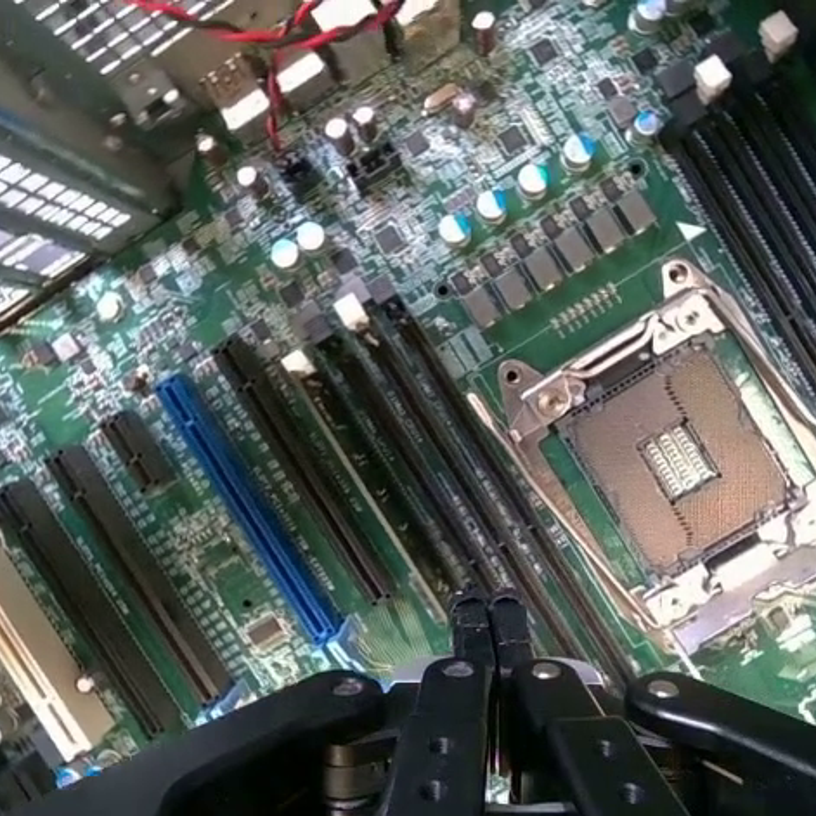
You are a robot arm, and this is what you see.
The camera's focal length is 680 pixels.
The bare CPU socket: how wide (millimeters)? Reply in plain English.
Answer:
Best guess: 47 mm.
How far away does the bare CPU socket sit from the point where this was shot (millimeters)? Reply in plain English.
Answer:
Somewhere near 201 mm.
